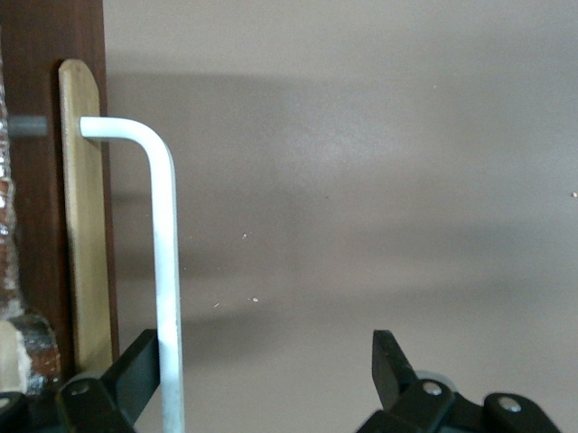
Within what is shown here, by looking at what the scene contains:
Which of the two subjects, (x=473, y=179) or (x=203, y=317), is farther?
(x=473, y=179)

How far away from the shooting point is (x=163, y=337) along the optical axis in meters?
0.13

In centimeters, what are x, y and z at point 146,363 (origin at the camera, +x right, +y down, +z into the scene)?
(-5.5, 5.4, 13.1)

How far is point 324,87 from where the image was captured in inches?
11.57

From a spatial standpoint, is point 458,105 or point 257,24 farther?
point 458,105

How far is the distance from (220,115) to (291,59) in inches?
2.97

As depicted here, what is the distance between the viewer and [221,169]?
0.29 meters

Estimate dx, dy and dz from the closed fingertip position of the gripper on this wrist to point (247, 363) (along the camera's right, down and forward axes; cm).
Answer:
(-2.8, 5.9, 13.3)

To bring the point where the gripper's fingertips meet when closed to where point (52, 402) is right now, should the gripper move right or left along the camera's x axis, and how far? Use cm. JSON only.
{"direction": "left", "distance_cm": 6.3}

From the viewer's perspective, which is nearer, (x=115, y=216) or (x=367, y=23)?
(x=115, y=216)

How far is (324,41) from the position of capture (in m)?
0.29

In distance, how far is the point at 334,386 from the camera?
30.9 cm

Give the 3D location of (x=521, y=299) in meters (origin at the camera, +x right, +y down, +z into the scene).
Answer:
(0.219, 0.075, 0.330)

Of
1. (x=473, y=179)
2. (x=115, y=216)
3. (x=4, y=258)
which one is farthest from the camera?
(x=473, y=179)

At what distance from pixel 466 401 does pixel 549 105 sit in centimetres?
32.9

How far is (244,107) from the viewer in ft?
0.94

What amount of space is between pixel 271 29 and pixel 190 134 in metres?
0.11

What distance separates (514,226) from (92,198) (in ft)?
1.13

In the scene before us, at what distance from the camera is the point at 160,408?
28.9 cm

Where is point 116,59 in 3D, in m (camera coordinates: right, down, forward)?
(-0.136, -0.126, 0.270)

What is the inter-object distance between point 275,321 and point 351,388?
0.09m

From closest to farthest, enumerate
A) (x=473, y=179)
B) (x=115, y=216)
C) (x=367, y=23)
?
(x=115, y=216) → (x=367, y=23) → (x=473, y=179)

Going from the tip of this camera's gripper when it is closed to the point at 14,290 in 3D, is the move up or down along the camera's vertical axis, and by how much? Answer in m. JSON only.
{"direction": "up", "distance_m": 0.039}

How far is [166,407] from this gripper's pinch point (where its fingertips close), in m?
0.05

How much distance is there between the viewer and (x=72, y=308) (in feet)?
0.44

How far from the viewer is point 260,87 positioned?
0.940 feet

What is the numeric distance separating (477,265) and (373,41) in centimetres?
22.2
